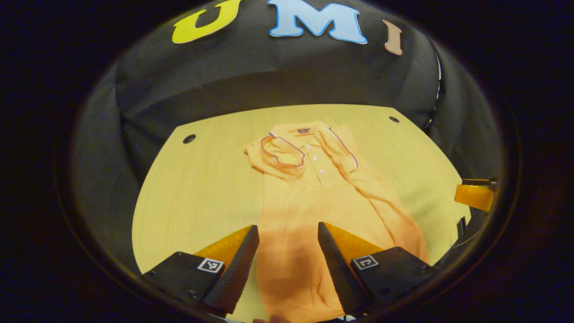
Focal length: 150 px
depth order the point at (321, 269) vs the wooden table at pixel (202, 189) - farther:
The wooden table at pixel (202, 189)
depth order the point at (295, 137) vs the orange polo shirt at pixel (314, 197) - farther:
The point at (295, 137)
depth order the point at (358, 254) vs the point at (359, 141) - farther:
The point at (359, 141)
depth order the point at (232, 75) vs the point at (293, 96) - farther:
The point at (293, 96)
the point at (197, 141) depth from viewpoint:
44 centimeters
